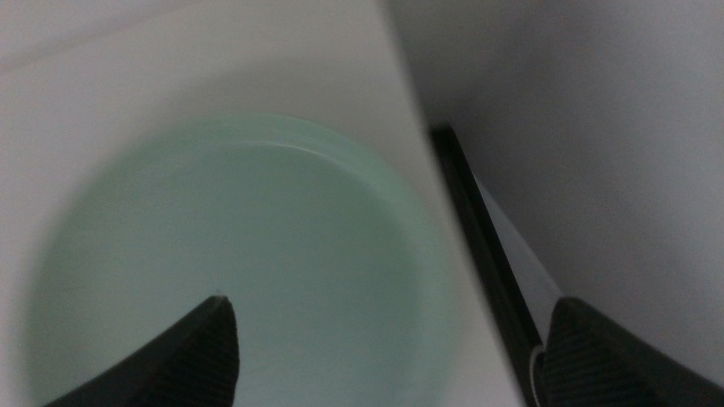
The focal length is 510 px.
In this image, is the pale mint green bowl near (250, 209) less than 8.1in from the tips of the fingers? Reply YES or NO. YES
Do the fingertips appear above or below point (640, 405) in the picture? above
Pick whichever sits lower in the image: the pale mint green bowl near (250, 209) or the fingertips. the fingertips
